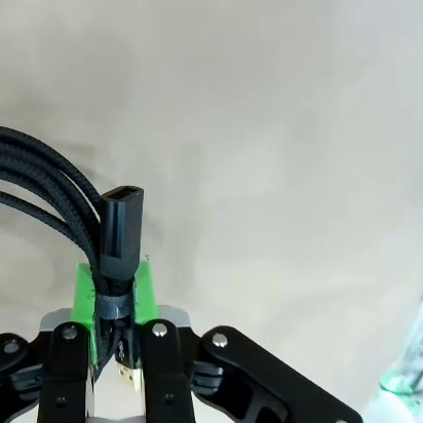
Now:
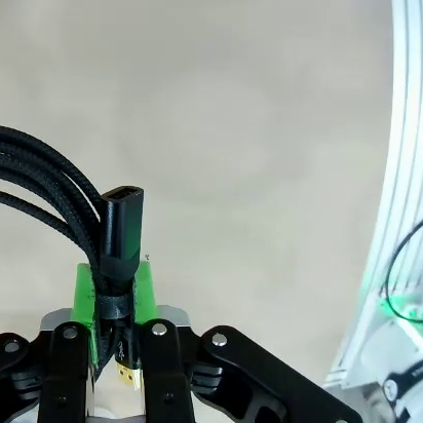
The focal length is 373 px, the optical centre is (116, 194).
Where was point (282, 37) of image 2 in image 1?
[359, 116]
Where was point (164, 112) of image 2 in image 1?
[185, 220]
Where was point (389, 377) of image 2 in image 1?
out of view
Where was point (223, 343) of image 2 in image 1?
on the gripper
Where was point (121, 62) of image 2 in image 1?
[126, 137]
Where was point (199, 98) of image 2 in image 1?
[239, 200]
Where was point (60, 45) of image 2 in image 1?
[25, 100]
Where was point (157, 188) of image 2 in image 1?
hidden
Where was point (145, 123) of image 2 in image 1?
[153, 235]
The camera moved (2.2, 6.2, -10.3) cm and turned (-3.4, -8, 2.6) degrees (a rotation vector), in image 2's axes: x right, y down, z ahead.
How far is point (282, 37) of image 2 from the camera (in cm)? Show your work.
Match in image 1: (359, 116)
Lens distortion: too large to triangulate
Depth by eye ~ 24.6 cm
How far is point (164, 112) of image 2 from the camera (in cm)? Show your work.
Match in image 1: (185, 220)
Lens distortion: small
Without the rotation = (185, 220) rotated by (3.4, 8, -2.6) degrees = (241, 194)
Disparity in y = 194 - 112 = 82 px
Pixels from centre = 194 - 194 = 0 px
Depth = (focal length * move down - pixels from centre * move ahead) / disparity = (373 * 6.2 - 0 * (-10.3)) / 82 = (2312.6 - 0) / 82 = 2312.6 / 82 = 28.2 cm
